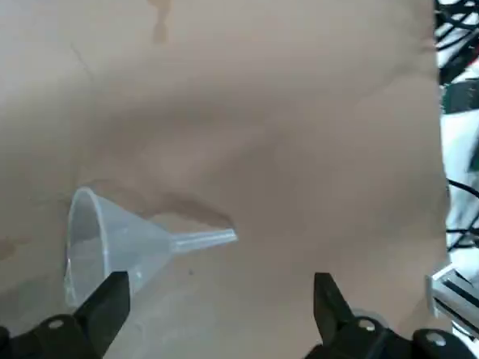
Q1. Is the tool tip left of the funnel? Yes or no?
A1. No

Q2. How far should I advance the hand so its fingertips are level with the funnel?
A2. About 0.081 m along the axis.

